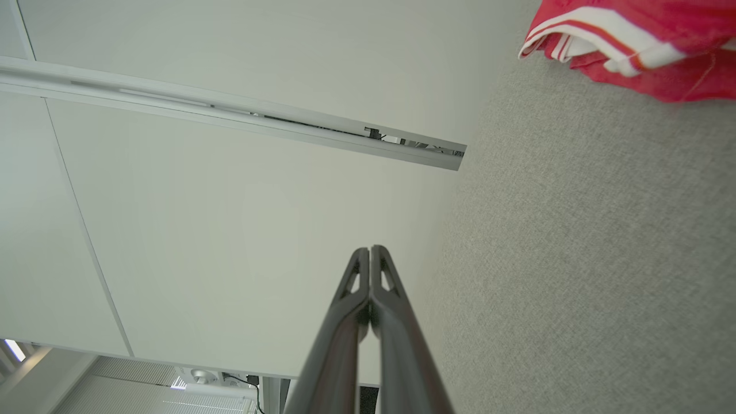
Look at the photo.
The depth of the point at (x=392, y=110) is 25.7 in.
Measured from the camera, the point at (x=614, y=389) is 5.5 in away.
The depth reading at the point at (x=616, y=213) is 6.0 in.
